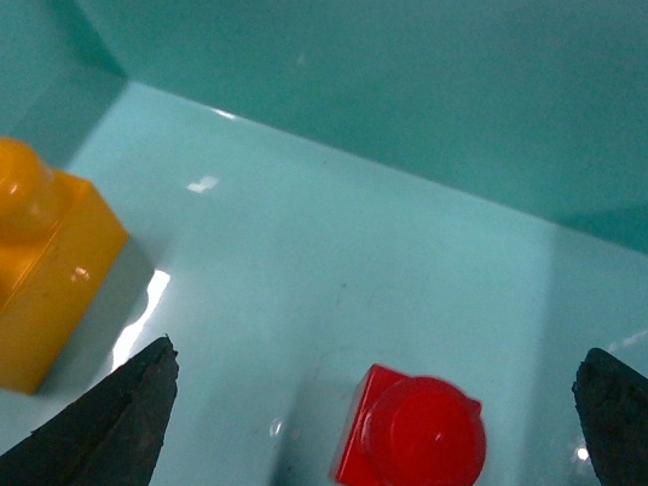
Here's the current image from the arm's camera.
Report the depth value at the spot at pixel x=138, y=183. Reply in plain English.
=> In this image, the depth of the spot at pixel x=138, y=183 is roughly 19 centimetres.
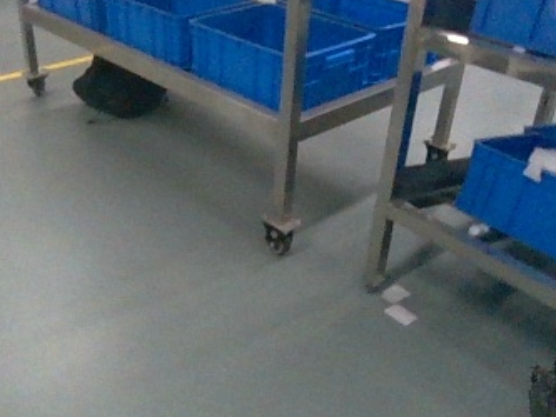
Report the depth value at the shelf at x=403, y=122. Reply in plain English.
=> In this image, the depth of the shelf at x=403, y=122 is roughly 150 centimetres.
